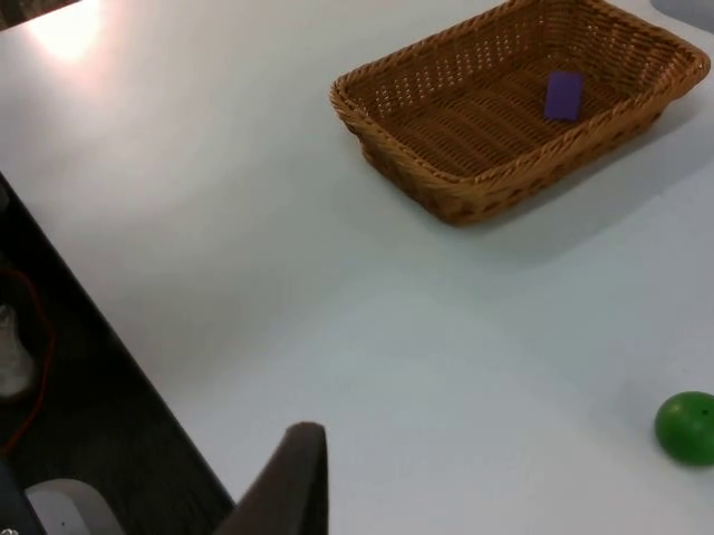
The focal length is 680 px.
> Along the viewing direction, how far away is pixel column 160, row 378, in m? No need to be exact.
0.47 metres.
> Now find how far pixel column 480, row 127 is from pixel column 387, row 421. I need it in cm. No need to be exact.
31 centimetres.
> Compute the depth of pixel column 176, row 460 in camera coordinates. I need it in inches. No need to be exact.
48 inches.
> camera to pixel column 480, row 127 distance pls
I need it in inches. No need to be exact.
25 inches.
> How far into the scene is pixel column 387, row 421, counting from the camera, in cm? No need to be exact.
44 centimetres.
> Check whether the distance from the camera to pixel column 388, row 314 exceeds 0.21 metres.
Yep.
